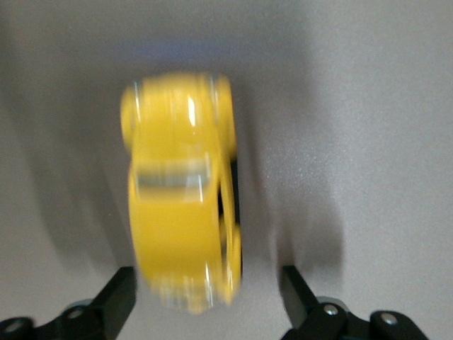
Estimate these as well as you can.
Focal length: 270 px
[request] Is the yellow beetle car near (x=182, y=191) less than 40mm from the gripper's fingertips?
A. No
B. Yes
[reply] A
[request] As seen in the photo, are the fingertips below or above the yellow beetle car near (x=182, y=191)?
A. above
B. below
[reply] B
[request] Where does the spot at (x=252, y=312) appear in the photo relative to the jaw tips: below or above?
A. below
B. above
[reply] A
